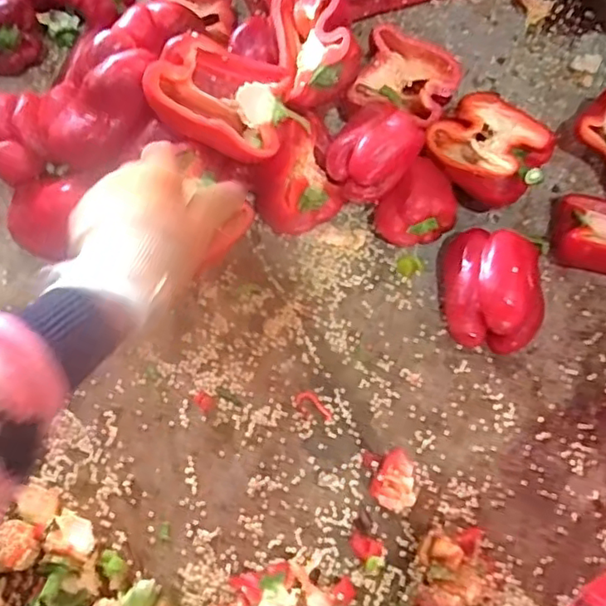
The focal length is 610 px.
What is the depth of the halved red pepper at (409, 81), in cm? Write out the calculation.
Opposite edges: (387, 24), (349, 117)
Physical size ≈ 9.1 cm
Apparent size = √((387 - 349)² + (117 - 24)²) = 100 px
Depth = focal length · physical size / apparent size = 610 · 9.1 / 100 = 55.5 cm
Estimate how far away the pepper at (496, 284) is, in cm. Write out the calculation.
Opposite edges: (499, 229), (499, 354)
Physical size ≈ 10.6 cm
Apparent size = 354 - 229 = 125 px
Depth = focal length · physical size / apparent size = 610 · 10.6 / 125 = 51.7 cm
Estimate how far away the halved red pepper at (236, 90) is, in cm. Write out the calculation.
Opposite edges: (156, 60), (311, 130)
Physical size ≈ 13.6 cm
Apparent size = √((311 - 156)² + (130 - 60)²) = 170 px
Depth = focal length · physical size / apparent size = 610 · 13.6 / 170 = 48.8 cm
